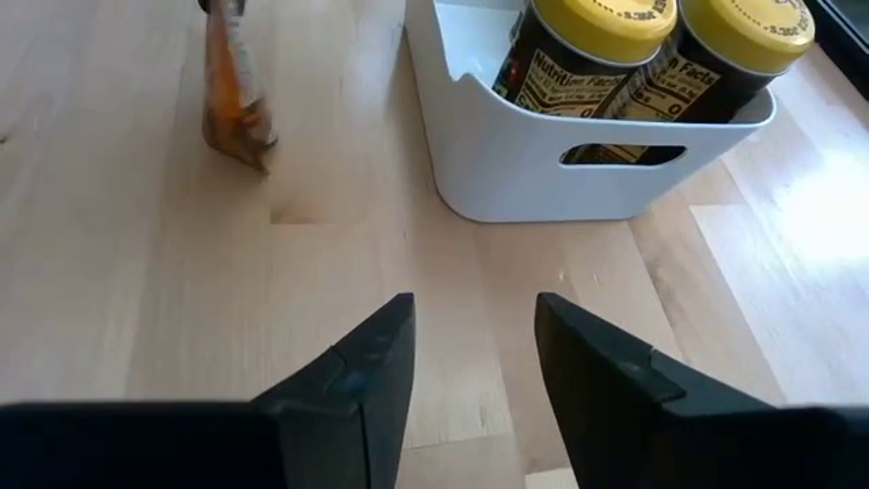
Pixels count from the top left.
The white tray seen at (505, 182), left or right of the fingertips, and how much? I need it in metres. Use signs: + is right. 0.019
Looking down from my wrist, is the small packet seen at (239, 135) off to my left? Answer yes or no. Yes
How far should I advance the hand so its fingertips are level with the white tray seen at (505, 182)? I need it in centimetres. 8.9
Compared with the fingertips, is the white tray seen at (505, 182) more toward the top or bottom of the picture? Top
